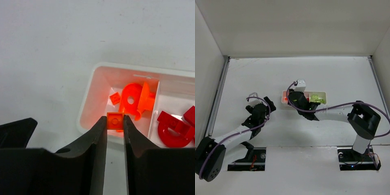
Q1. 10cm forward along the gripper axis — would that still leave it short of the tray at x=87, y=106? Answer yes or no.
A1. no

Q2. Is the robot's tool lined up with the tray at x=87, y=106, allowing 3cm of error? Answer yes or no.
A2. no

